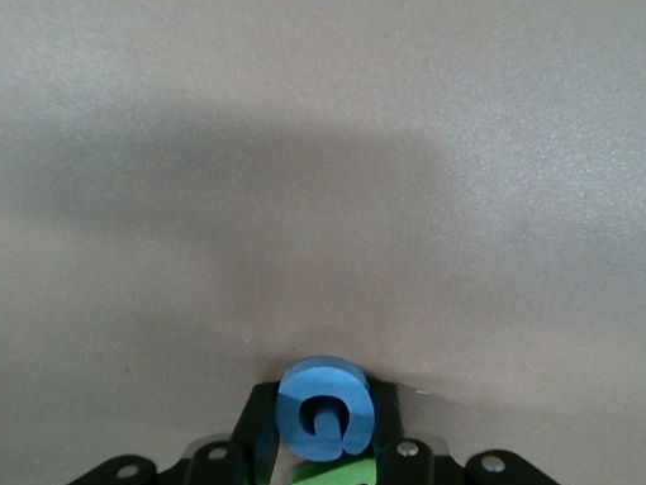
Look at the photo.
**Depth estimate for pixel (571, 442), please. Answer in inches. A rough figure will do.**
About 6 inches.

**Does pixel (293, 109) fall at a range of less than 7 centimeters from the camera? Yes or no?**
No.

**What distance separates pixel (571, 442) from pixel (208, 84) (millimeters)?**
About 160 millimeters.

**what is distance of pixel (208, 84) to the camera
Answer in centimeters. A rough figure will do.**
About 15 centimeters.

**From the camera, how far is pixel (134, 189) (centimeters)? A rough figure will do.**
About 15 centimeters.

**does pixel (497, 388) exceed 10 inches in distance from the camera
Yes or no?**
No.

